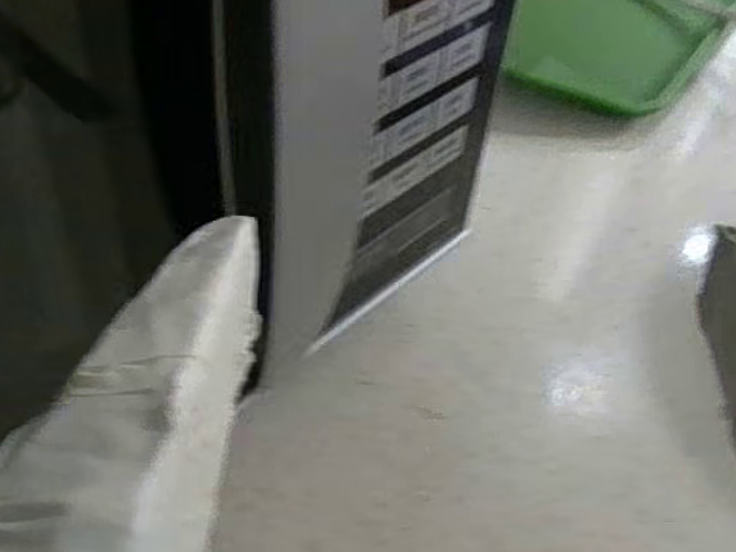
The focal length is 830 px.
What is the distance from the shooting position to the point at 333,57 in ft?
0.594

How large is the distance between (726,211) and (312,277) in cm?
28.2

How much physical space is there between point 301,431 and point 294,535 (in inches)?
1.65

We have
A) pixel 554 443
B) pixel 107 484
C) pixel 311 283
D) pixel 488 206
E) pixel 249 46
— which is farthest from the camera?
pixel 488 206

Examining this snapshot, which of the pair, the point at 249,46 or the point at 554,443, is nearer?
the point at 249,46

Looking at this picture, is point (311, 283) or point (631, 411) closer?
point (311, 283)

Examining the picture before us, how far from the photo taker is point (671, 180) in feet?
1.427

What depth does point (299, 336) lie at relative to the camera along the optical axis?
9.75 inches

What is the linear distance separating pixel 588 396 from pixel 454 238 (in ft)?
0.279

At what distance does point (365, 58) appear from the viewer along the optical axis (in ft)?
0.617

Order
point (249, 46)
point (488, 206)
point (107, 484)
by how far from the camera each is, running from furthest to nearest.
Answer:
point (488, 206), point (249, 46), point (107, 484)

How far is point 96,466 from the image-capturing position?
0.083 metres

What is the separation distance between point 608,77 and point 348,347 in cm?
26.0

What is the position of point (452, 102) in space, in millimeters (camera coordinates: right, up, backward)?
(29, 58, -278)

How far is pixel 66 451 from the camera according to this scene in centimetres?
8.4

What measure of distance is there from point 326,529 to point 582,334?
0.143 m

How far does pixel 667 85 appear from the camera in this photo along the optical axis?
493 mm

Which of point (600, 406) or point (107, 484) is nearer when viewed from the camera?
point (107, 484)

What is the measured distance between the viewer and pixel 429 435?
31.4cm

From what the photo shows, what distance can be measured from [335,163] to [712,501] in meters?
0.204

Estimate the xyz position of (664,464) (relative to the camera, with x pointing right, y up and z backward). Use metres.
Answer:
(0.115, -0.073, -0.315)

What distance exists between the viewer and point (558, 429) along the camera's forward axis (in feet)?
1.055

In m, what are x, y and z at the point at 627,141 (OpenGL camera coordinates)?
(0.143, 0.074, -0.453)
